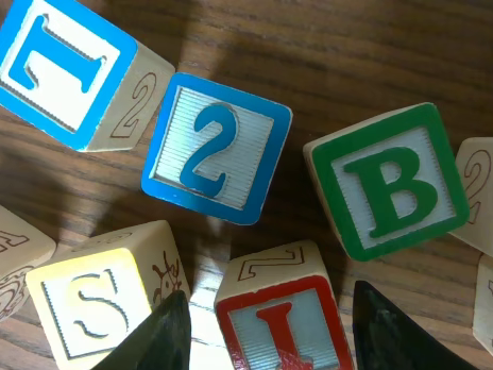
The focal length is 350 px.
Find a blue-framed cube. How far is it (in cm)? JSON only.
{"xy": [60, 69], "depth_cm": 8.0}
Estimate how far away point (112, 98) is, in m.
0.08
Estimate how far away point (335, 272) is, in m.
0.12
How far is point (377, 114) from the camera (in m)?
0.11
